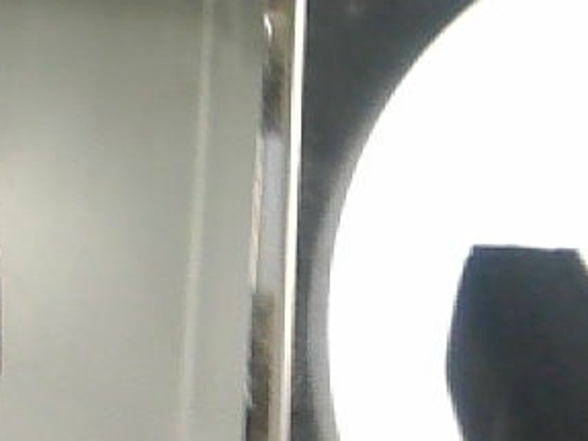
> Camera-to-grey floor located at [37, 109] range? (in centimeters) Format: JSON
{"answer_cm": 103.7}
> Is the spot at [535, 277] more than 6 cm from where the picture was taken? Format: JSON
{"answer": true}
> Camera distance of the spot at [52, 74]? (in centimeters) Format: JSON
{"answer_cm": 104.4}
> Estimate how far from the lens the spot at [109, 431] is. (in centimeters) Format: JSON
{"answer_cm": 99.7}
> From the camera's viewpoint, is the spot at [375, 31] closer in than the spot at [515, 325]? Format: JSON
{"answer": false}
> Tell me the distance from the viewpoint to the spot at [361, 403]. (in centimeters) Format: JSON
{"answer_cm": 22.0}
